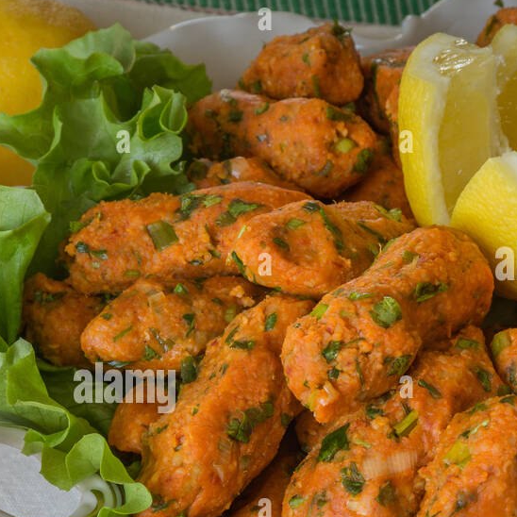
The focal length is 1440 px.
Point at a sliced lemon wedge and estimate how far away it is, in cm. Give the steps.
Position in the image: (443, 127)
Edges: (431, 223), (456, 39)
Span in pixels = sqrt((456 - 431)^2 + (223 - 39)^2) = 186 px
Physical span: about 6.0 cm
Distance = focal length * physical span / span in pixels = 1440 * 6.0 / 186 = 46.5 cm
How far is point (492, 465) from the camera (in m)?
0.40
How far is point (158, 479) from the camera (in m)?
0.44
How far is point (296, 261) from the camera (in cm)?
44.1
